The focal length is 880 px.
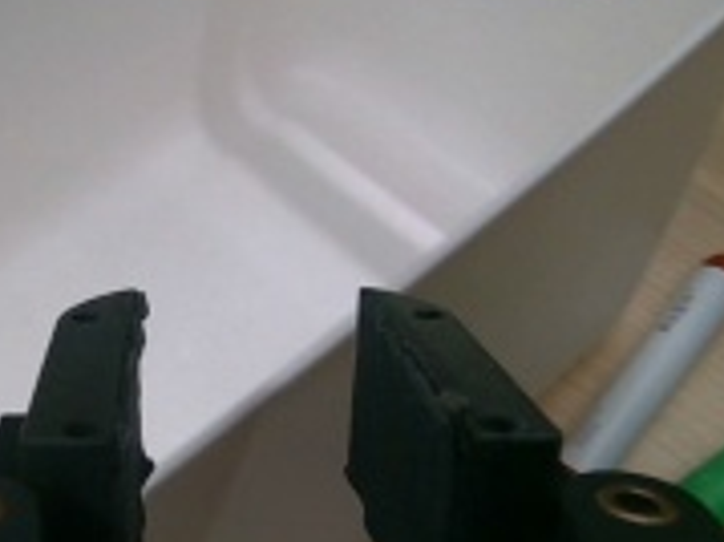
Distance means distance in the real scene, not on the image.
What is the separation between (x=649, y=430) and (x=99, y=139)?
0.20m

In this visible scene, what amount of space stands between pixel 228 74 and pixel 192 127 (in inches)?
0.94

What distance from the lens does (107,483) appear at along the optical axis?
6.8 cm

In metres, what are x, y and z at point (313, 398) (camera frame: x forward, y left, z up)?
(0.124, 0.007, -0.018)

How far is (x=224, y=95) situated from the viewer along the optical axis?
33.3 cm

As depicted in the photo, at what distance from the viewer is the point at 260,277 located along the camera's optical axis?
304 mm

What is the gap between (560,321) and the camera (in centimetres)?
22.4

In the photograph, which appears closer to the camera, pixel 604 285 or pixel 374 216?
pixel 604 285

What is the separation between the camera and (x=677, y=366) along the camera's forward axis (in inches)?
10.76

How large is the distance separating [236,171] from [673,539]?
273 mm

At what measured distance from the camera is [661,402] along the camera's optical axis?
0.27 metres

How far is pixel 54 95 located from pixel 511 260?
189 mm

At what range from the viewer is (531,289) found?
185mm

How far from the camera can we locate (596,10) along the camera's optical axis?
0.25 m

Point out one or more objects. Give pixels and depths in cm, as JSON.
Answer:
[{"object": "red-capped white marker", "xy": [661, 370], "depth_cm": 27.0}]

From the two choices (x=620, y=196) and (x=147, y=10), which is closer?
(x=620, y=196)

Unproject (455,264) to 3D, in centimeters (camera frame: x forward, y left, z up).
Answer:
(12.7, -1.2, 0.1)

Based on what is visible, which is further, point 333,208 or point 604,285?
point 333,208
